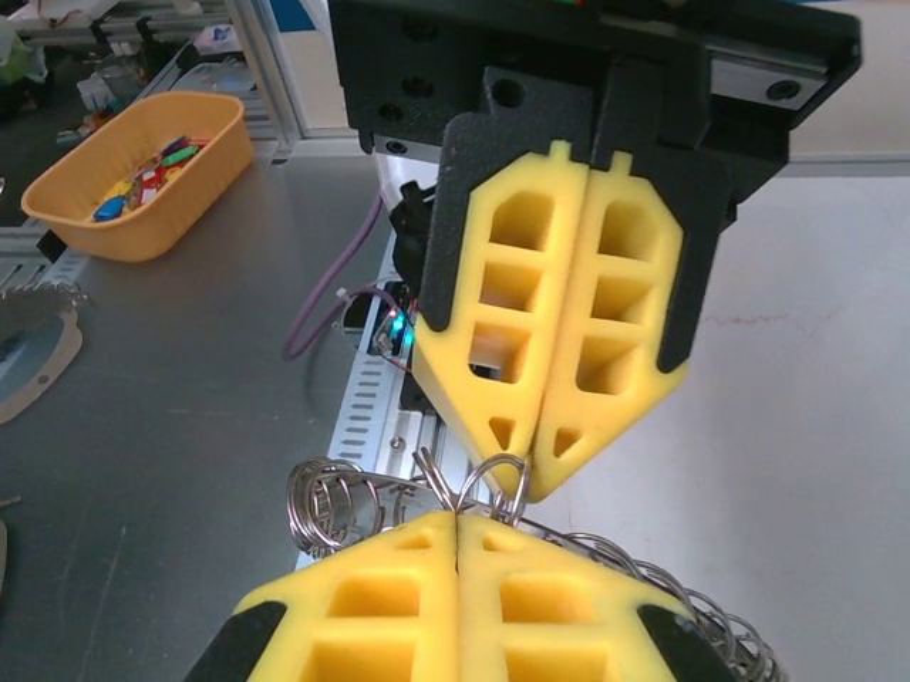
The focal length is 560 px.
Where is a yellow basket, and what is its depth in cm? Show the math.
Location: (64, 198)
Edges: (67, 242), (242, 104)
Size in pixels = √((242 - 67)² + (242 - 104)²) = 223 px
True size ≈ 24.6 cm
Depth = focal length · true size / size in pixels = 560 · 24.6 / 223 = 61.8 cm
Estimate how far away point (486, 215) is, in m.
0.10
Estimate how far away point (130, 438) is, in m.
0.46
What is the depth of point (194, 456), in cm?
44.0
